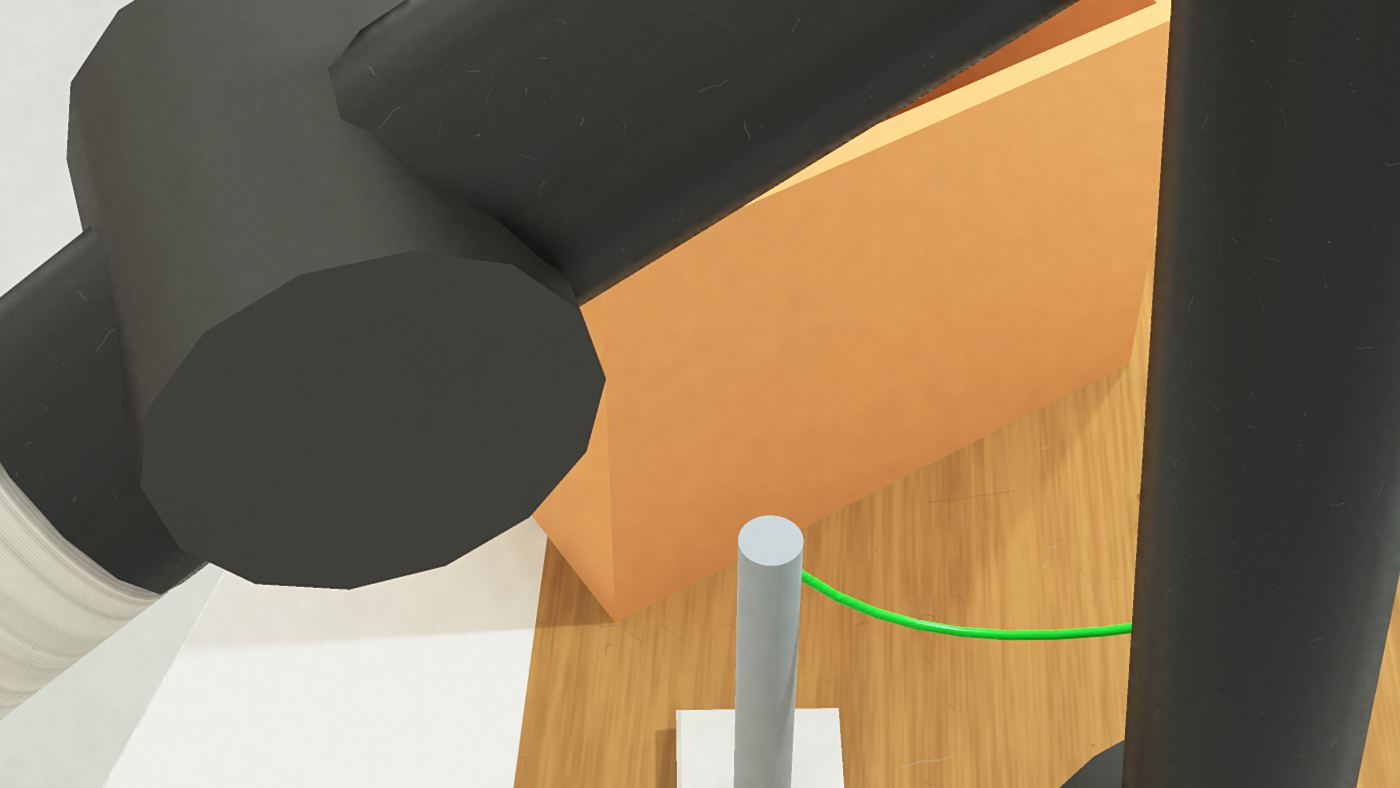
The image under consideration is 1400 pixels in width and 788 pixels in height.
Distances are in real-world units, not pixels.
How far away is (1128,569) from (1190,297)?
541mm

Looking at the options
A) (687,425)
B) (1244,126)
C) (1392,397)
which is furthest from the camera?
(687,425)

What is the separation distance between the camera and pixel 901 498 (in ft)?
3.650

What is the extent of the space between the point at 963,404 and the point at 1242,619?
48.5cm

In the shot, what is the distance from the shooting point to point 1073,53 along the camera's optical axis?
39.05 inches

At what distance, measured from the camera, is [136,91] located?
48.5cm

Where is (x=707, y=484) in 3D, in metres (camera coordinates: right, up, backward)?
(0.003, -0.040, -1.033)

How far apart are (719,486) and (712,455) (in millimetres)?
23

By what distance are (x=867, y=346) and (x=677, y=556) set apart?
0.418 feet

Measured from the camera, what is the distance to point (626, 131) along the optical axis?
450 millimetres

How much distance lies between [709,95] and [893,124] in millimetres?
521

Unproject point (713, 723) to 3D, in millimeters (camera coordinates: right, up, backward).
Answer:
(6, -141, -1006)

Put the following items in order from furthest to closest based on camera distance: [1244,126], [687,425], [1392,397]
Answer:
[687,425], [1392,397], [1244,126]

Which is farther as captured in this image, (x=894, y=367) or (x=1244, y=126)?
(x=894, y=367)

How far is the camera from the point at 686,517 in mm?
1040

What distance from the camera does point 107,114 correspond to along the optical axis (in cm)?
49.3

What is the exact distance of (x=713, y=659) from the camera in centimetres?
104.8

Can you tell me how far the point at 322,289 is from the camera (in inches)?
17.24

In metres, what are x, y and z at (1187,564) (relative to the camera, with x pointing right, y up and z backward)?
(0.130, -0.045, -0.627)

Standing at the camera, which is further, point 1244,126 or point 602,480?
point 602,480

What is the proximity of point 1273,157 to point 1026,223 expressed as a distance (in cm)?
53.8

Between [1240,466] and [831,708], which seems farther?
[831,708]

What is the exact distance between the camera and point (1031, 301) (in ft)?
3.565
